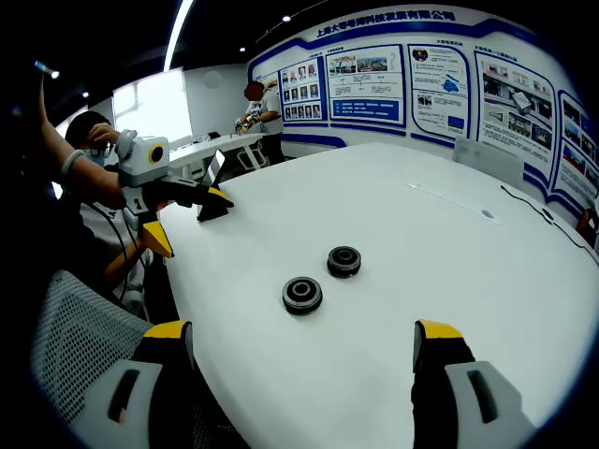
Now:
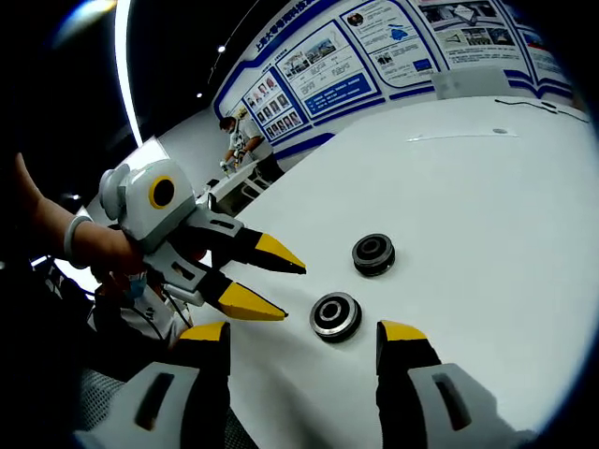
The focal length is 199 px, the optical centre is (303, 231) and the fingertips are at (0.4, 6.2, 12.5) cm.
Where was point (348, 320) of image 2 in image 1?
[311, 301]
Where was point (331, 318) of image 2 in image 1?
[300, 294]
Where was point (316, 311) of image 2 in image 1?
[290, 284]
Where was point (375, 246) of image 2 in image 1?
[348, 256]
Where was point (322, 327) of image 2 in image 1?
[290, 298]
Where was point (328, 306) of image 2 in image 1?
[300, 285]
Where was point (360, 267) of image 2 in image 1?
[331, 266]
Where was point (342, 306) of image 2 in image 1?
[311, 289]
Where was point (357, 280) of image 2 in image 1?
[325, 275]
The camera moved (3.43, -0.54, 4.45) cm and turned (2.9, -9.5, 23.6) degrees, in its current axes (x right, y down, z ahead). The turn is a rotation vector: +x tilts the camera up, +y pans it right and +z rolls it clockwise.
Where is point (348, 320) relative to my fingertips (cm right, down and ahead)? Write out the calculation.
Same point in image 1: (311, 301)
Lens distortion: small
Corrected for the turn = (311, 301) rotated by (-2.9, 9.5, -23.6) degrees = (375, 298)
Disparity in x = 375 - 348 = 27 px
Pixels from centre = 375 - 303 = 72 px
Depth = (focal length * move right - pixels from centre * move ahead) / disparity = (199 * 3.43 - 72 * 4.45) / 27 = (682.57 - 320.4) / 27 = 362.17 / 27 = 13.4 cm
Right of the camera ~ 3.3 cm
Down from the camera ~ 6.6 cm
Offset = (right, down, depth) - fingertips = (3.3, 6.6, 13.4) - (0.4, 6.2, 12.5) = (2.9, 0.4, 0.9) cm
Between the fingers? maybe
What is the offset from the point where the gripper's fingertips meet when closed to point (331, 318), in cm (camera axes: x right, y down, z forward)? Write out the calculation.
Same point in image 1: (300, 294)
Lens distortion: small
Corrected for the turn = (300, 294) rotated by (-2.9, 9.5, -23.6) degrees = (361, 295)
Disparity in x = 361 - 331 = 30 px
Pixels from centre = 361 - 303 = 58 px
Depth = (focal length * move right - pixels from centre * move ahead) / disparity = (199 * 3.43 - 58 * 4.45) / 30 = (682.57 - 258.1) / 30 = 424.47 / 30 = 14.1 cm
Right of the camera ~ 2.2 cm
Down from the camera ~ 6.8 cm
Offset = (right, down, depth) - fingertips = (2.2, 6.8, 14.1) - (0.4, 6.2, 12.5) = (1.8, 0.6, 1.6) cm
Between the fingers? no
